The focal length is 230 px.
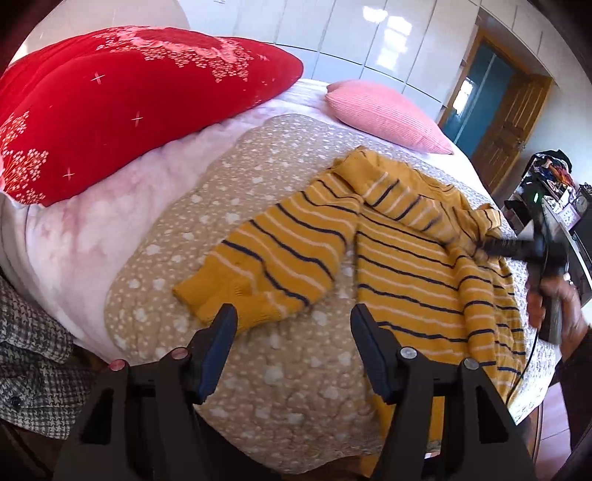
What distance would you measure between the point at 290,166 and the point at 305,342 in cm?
27.7

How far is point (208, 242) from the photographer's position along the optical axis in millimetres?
218

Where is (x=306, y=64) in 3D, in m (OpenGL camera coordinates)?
(0.120, 1.703, -1.618)

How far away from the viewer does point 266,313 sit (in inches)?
6.44

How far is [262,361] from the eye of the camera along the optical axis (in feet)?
0.526

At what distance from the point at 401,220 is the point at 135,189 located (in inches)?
15.14

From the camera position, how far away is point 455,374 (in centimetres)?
6.0

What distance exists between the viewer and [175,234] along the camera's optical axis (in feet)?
0.691

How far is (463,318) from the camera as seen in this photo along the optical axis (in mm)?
219

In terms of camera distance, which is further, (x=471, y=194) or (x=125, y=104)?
(x=471, y=194)

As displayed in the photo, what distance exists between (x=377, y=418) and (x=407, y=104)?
0.749m

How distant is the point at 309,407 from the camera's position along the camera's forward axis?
0.486 ft

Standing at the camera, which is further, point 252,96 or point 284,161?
point 252,96

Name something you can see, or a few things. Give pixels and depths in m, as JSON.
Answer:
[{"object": "mustard striped sweater", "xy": [400, 255], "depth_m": 0.266}]

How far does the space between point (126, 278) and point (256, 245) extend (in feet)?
0.428

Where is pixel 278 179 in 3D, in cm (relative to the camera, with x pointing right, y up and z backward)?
(-2.2, 10.0, -32.4)

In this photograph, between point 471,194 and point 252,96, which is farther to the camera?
point 471,194

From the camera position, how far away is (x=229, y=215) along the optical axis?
0.252 meters
